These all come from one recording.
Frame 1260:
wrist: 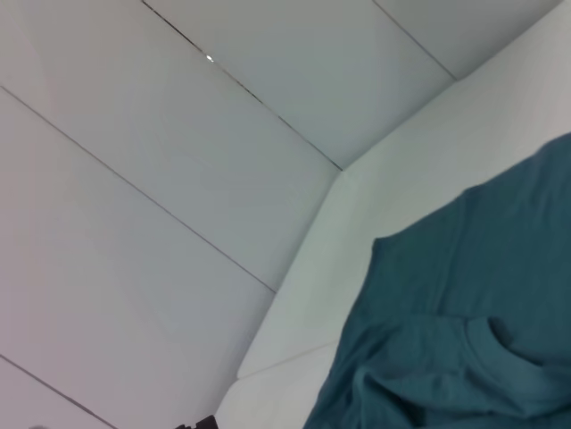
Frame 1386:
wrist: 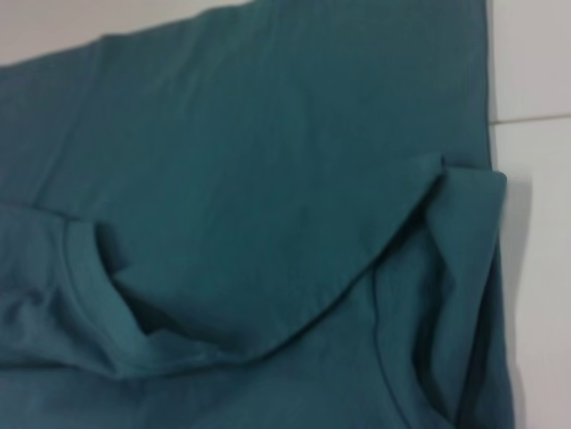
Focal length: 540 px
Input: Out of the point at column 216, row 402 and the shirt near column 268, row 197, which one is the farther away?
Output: the shirt near column 268, row 197
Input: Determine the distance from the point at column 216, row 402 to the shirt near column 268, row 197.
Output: 13.5 cm
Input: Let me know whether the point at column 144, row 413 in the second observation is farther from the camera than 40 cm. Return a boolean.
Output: false
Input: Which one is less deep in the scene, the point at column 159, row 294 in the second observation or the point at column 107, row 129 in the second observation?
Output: the point at column 159, row 294 in the second observation
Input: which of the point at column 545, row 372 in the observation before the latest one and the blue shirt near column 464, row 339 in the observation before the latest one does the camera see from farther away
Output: the blue shirt near column 464, row 339 in the observation before the latest one
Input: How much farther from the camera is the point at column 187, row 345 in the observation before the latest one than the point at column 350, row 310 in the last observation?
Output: 72.8 cm
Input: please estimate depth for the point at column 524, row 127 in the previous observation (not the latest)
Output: 68.7 cm
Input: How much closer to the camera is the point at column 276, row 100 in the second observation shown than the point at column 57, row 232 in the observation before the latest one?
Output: 54.5 cm
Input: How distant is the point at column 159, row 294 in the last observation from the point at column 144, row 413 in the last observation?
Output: 7.5 cm
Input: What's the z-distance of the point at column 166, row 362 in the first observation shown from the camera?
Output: 99.2 cm
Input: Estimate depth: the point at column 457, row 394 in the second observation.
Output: 24.9 cm
